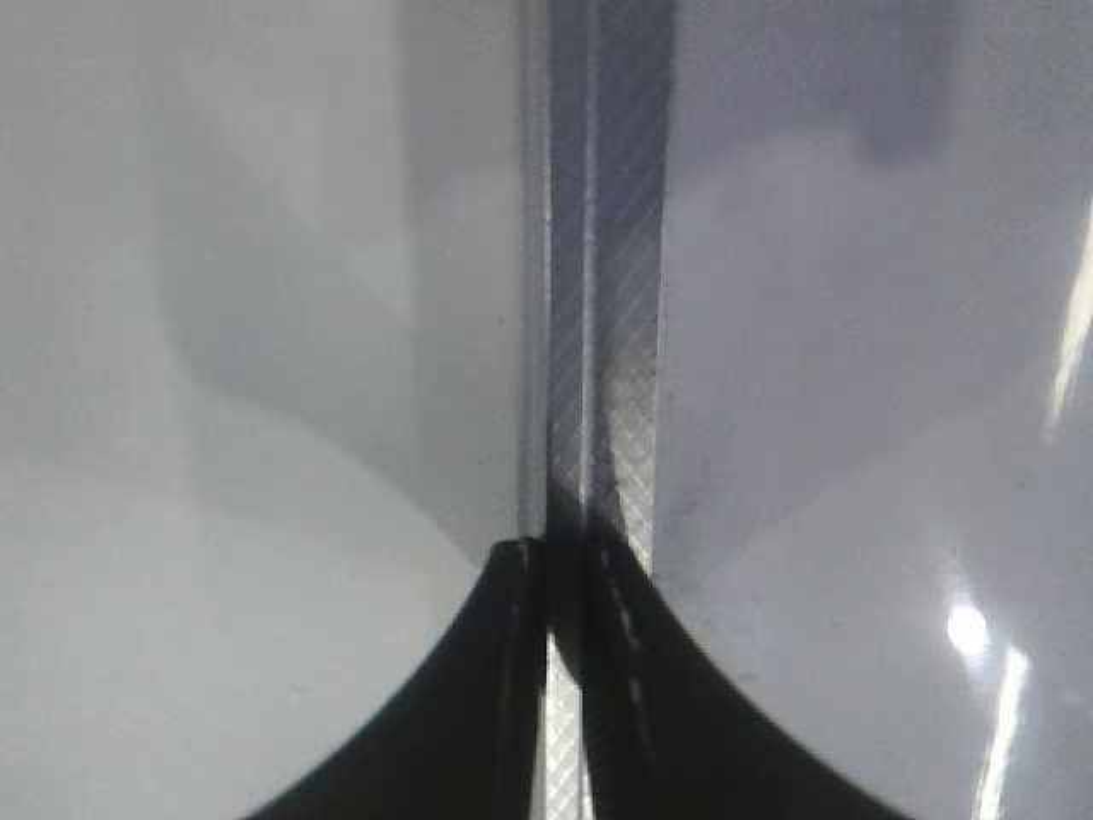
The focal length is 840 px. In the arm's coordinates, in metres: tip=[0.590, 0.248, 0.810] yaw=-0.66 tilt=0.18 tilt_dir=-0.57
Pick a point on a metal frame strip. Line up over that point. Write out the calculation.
Metal frame strip: pixel (598, 342)
Going straight down, the gripper lands at: (547, 573)
Error right in the picture ≈ 0.007 m
Error up in the picture ≈ 0.038 m
Picture right, in the arm's axes = (cos(yaw), sin(yaw)) = (cos(-0.66), sin(-0.66)) = (0.790, -0.613)
Picture up, in the arm's axes = (-sin(yaw), cos(yaw)) = (0.613, 0.790)
Move = error right × picture right + error up × picture up = 0.007 × (0.790, -0.613) + 0.038 × (0.613, 0.790) = (0.029, 0.026) m
Target = tip + move = (0.590, 0.248) + (0.029, 0.026) = (0.619, 0.274) m
Length of the move = √(0.029² + 0.026²) = 0.039 m
Lined up before the move (within 0.02 m)? 0.039 ≥ 0.02, so no
